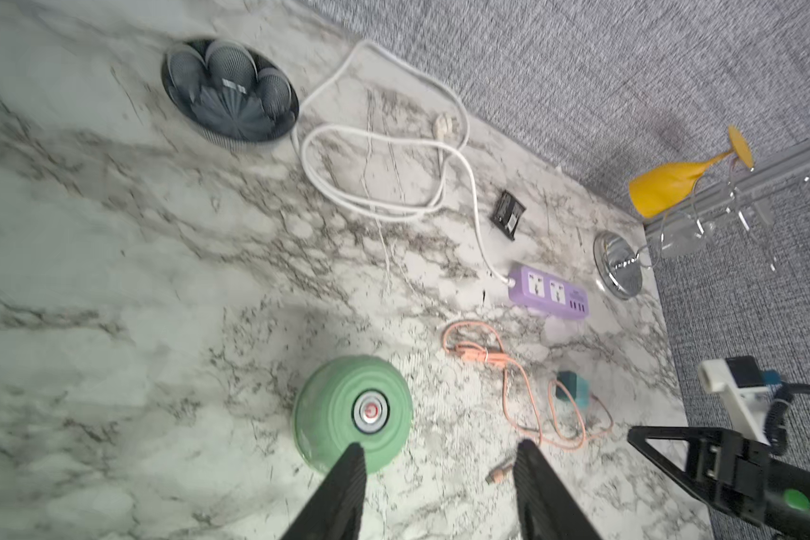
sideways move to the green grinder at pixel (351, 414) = Left by 57 mm.
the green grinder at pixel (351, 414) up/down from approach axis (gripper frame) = Down by 86 mm.
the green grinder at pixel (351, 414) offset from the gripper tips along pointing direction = 89 mm.
